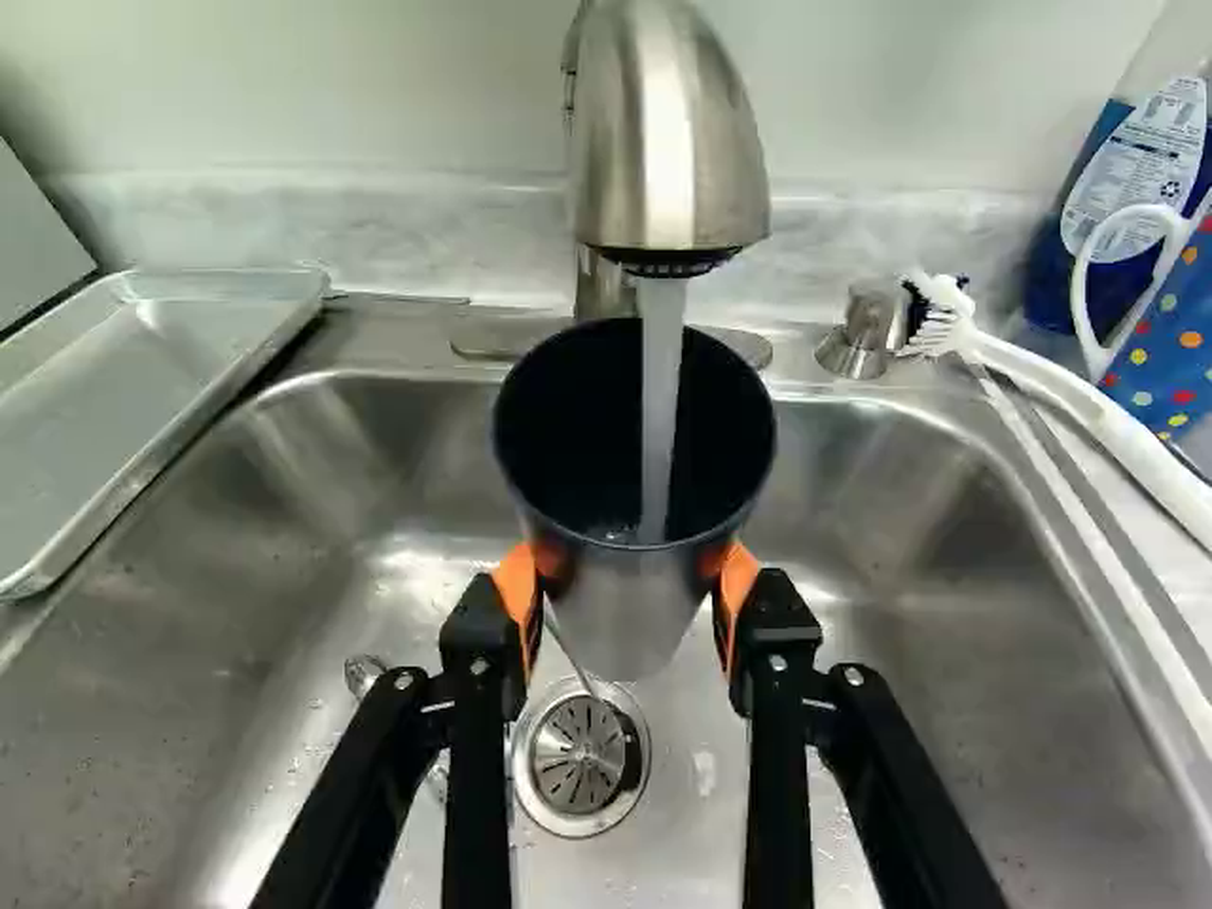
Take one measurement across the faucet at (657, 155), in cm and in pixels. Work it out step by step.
True size ≈ 4.7 cm
Endpoints: (571, 160), (762, 151)
Apparent size = sqrt((762 - 571)^2 + (160 - 151)^2) = 191 px
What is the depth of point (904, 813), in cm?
8.9
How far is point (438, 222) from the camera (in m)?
0.389
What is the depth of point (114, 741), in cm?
25.5
